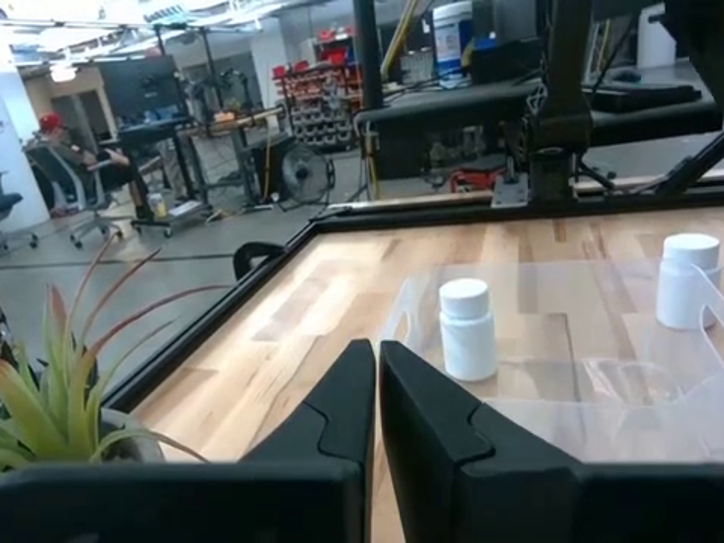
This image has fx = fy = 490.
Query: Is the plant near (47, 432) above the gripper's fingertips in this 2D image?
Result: No.
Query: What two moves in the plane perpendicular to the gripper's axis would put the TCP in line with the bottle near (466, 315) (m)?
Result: It's 0.09 m to the right and 0.09 m down in the gripper's frame.
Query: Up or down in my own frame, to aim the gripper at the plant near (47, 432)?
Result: For pointing at the plant near (47, 432), the required vertical shift in the end effector's frame is down.
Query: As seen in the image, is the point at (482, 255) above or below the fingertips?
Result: The point at (482, 255) appears above the fingertips in the image.
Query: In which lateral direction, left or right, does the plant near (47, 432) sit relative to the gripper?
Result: I'd say left.
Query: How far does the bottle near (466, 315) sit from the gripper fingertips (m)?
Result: The gap is 0.26 m.
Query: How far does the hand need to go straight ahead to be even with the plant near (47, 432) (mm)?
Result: Estimated 23 mm.
